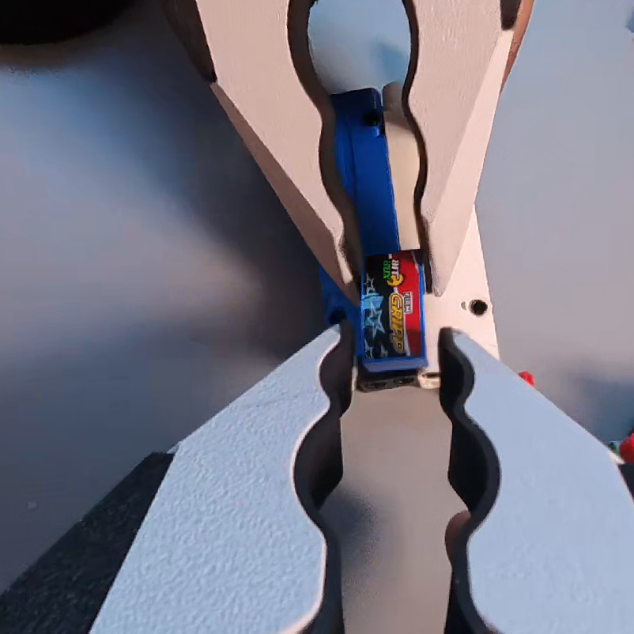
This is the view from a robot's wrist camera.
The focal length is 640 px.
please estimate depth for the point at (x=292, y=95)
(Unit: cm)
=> Roughly 15.3 cm.
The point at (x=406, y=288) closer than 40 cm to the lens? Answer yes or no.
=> yes
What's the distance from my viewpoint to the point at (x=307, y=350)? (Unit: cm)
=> Around 12.3 cm.
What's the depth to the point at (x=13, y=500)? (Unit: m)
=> Approximately 0.162 m.
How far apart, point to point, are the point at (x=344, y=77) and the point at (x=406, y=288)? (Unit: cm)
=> approx 11.3 cm
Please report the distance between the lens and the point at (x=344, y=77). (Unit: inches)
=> Close to 9.5 in.
